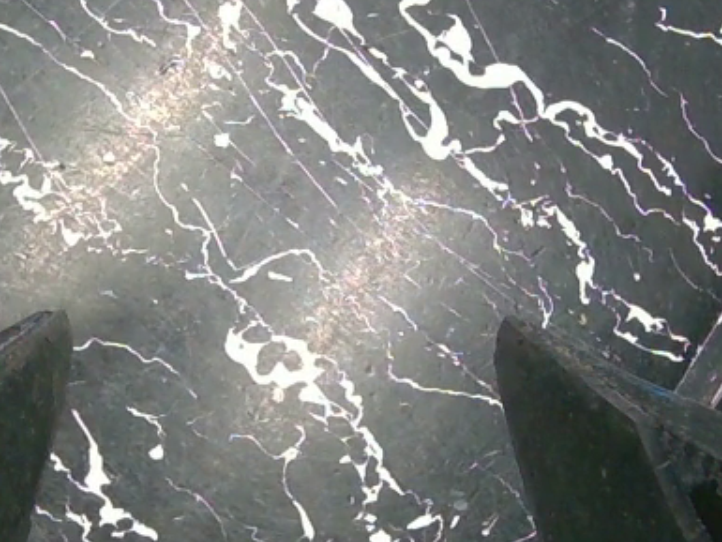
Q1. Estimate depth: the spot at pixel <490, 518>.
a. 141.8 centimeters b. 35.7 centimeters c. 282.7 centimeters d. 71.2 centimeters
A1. b

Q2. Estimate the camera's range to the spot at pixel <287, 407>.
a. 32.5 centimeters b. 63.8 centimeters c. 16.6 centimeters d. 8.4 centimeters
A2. a

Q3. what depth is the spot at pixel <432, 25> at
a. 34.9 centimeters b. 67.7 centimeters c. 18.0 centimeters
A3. a

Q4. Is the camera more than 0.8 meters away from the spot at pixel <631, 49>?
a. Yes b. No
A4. b

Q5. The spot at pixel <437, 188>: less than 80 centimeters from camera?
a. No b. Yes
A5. b

